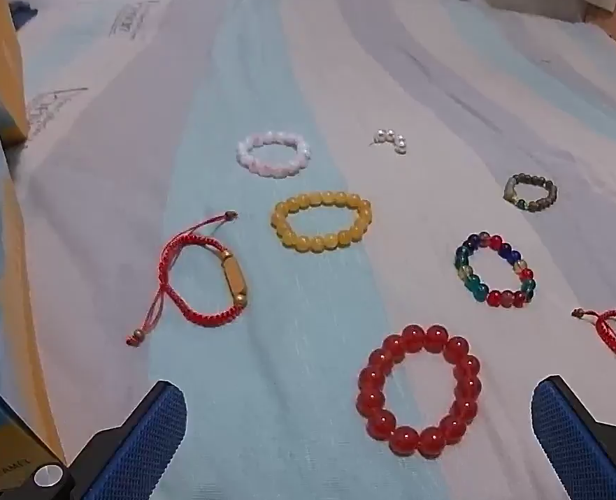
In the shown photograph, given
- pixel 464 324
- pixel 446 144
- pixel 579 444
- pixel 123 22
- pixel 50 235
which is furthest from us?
pixel 123 22

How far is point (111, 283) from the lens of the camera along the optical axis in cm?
25.2

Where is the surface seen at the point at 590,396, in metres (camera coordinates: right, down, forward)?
(0.164, 0.086, 0.202)

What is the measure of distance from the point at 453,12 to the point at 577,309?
1.046 m

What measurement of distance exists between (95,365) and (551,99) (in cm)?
74.5

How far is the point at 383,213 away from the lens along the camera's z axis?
31.9 centimetres

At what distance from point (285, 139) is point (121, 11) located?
850mm

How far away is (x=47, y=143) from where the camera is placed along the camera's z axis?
0.399m

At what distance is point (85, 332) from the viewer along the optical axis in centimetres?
22.4

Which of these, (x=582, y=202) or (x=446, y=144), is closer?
(x=582, y=202)

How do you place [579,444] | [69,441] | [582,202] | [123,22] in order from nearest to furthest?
[579,444] < [69,441] < [582,202] < [123,22]

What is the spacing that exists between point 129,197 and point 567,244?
13.95 inches

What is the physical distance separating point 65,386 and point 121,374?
0.035m

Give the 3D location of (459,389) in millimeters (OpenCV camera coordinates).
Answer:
(78, 73, 207)

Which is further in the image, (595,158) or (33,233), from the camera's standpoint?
(595,158)

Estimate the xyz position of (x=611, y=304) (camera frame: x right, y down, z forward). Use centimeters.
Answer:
(22.1, 3.9, 25.7)

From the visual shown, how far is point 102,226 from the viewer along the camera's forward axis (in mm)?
291

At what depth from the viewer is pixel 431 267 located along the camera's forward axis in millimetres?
277

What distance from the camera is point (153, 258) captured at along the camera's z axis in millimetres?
269

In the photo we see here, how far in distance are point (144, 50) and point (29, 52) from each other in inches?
14.00

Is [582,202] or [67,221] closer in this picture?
[67,221]

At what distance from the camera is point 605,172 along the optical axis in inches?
16.28

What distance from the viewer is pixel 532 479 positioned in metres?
0.168
